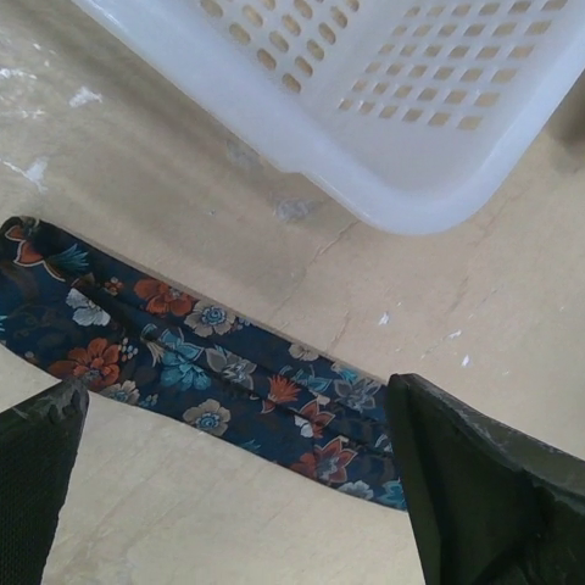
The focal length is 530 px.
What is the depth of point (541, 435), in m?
0.376
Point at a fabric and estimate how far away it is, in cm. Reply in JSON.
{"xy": [95, 322], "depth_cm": 20.6}
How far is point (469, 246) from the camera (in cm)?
31.0
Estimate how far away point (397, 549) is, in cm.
35.5
